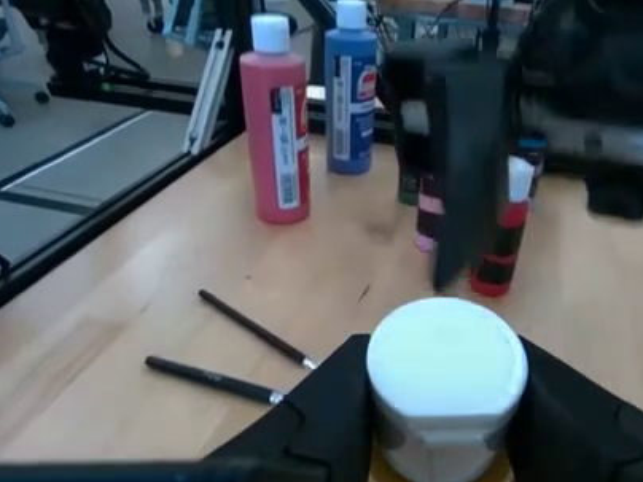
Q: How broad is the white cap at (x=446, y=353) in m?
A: That'd be about 0.025 m.
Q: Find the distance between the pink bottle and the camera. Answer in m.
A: Depth: 0.378 m.
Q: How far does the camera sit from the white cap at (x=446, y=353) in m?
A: Estimated at 0.089 m.
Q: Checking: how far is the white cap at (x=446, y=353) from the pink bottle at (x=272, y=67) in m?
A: It's about 0.346 m.
